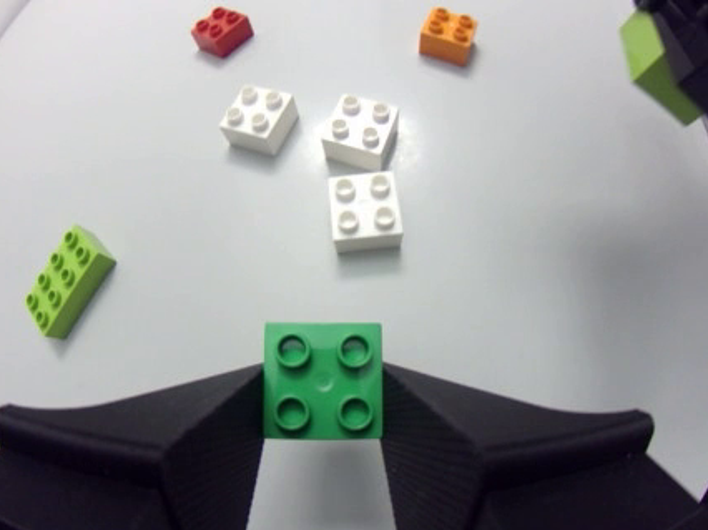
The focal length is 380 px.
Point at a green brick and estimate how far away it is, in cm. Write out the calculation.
Pixel: (324, 379)
Edges: (323, 323), (323, 439)
Apparent size = 439 − 323 = 116 px
True size ≈ 3.0 cm
Depth = focal length × true size / apparent size = 380 × 3.0 / 116 = 9.8 cm
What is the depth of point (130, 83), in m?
0.24
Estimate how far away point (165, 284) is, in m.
0.19
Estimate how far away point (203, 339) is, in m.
0.18
